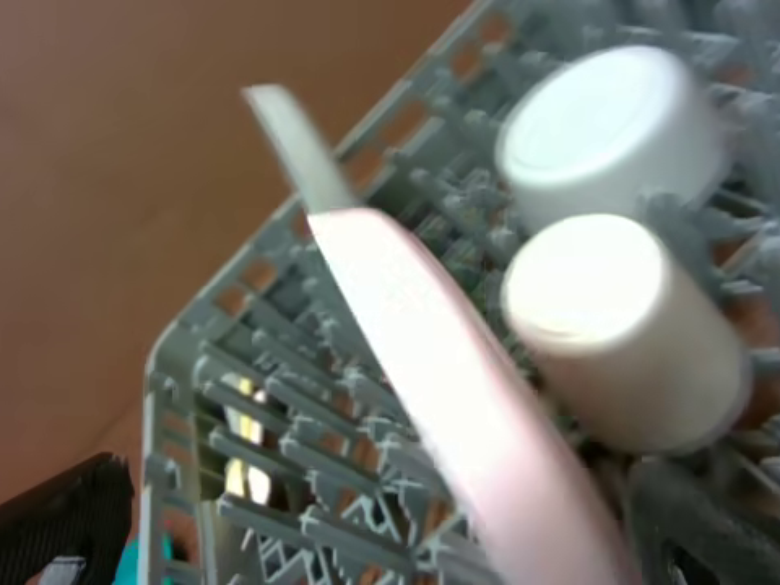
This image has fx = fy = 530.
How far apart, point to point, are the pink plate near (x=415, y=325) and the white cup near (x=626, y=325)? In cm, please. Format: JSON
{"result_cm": 6.6}
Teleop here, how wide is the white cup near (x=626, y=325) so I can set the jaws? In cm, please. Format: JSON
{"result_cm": 6.2}
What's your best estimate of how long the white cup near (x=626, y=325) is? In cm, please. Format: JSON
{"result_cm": 10.2}
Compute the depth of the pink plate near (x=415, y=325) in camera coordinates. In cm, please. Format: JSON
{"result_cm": 17.4}
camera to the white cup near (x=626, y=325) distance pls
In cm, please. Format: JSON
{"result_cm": 16.5}
